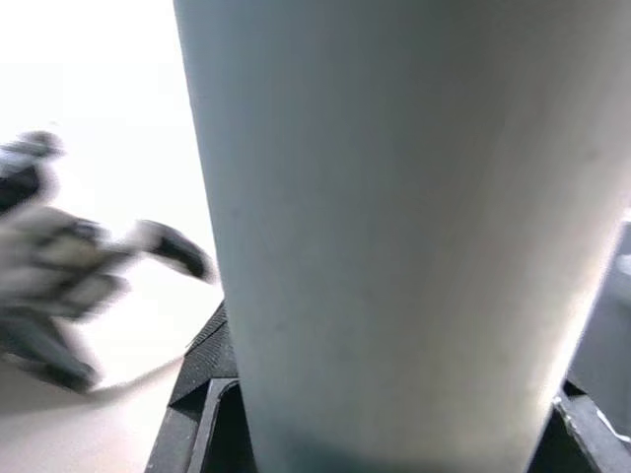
**Give an estimate of the distance between the leg at pixel [395, 227] and the spot at [170, 417]. Round it.**
approx 5 cm

**Give an estimate of the distance between the spot at [451, 161] and the spot at [245, 119]. Round it.**
approx 2 cm

**Give an estimate of the distance between the spot at [609, 434] and the spot at [223, 351]. Round it.**
approx 6 cm

**Give an estimate of the distance between the spot at [235, 212] and the spot at [435, 60]. Round it.**
approx 3 cm

**Which has more distance from the camera: the leg at pixel [395, 227] or the spot at [170, 417]?**
Farther: the spot at [170, 417]

**Between the spot at [223, 351] and the spot at [451, 161], what's closest to the camera?**
Going with the spot at [451, 161].

**The spot at [609, 434] or the spot at [435, 60], farther from camera?**
The spot at [609, 434].

**what depth is the spot at [245, 119] at
Round it.**
The spot at [245, 119] sits about 4 cm away.

